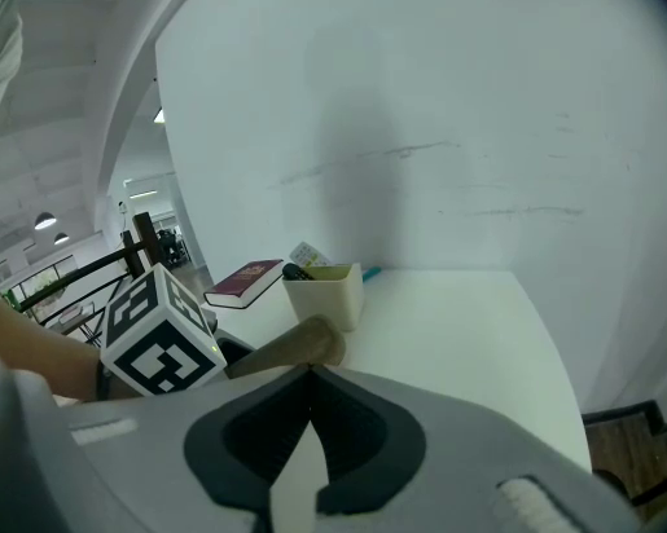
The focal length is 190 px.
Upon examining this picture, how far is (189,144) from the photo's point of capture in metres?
0.59

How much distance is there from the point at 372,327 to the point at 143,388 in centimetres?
30.6

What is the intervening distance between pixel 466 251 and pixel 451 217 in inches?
3.26

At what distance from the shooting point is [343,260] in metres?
0.54

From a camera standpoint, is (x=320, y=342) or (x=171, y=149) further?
(x=171, y=149)

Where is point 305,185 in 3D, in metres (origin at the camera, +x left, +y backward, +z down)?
(0.072, -0.493, -0.214)

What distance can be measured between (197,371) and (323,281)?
202mm

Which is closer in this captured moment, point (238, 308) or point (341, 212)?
point (238, 308)

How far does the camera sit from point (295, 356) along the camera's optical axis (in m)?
0.21

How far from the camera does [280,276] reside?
1.859ft

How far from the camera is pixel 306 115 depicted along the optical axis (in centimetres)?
40.9

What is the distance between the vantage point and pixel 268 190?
54.3 centimetres

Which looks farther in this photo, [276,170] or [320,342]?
[276,170]

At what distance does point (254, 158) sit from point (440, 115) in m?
0.49

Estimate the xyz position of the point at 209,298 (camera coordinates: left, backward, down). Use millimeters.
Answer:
(335, -464, 85)

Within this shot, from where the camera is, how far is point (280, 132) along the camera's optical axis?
0.45m

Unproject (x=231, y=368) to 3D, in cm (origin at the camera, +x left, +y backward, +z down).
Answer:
(12.5, -20.6, 12.7)

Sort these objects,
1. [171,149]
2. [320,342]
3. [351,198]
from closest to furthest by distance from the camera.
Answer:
[320,342], [351,198], [171,149]

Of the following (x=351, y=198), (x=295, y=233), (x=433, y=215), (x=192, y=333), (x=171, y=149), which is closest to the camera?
(x=192, y=333)

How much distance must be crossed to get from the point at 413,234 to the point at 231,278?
49.7cm

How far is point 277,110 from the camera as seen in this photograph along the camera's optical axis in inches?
16.75

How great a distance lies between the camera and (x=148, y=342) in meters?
0.08

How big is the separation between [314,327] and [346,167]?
369 mm
